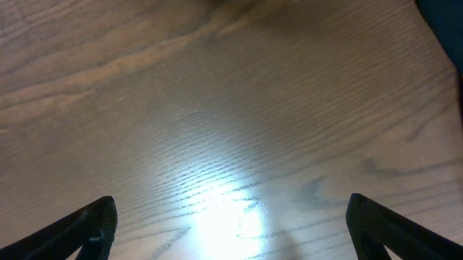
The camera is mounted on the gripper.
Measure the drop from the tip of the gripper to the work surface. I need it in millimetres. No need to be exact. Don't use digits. one hundred fifty-eight millimetres
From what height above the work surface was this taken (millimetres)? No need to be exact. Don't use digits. two hundred forty-four millimetres
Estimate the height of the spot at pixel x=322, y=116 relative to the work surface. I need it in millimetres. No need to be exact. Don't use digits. zero millimetres
